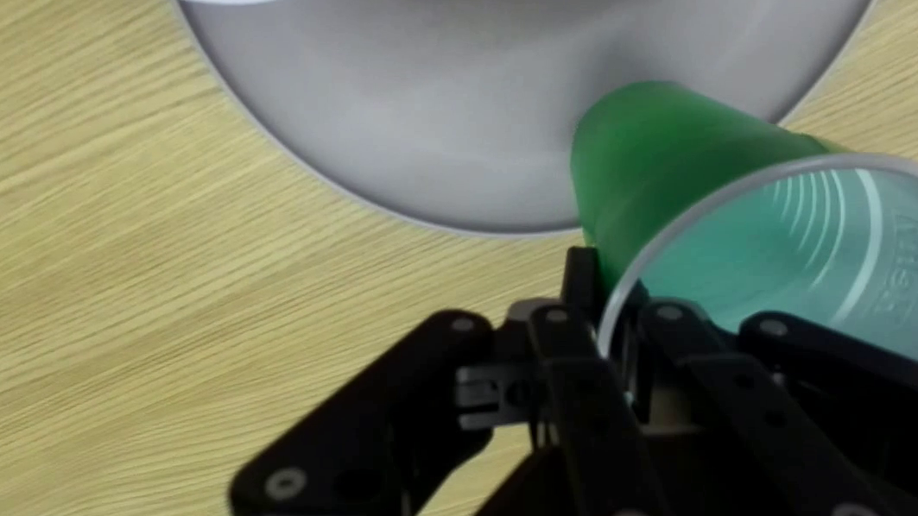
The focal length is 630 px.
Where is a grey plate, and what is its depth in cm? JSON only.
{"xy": [421, 73], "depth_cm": 26.4}
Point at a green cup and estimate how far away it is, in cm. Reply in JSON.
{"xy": [756, 220], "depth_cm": 21.2}
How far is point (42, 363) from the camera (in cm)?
35.4
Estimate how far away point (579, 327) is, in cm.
12.3
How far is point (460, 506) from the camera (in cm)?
11.3
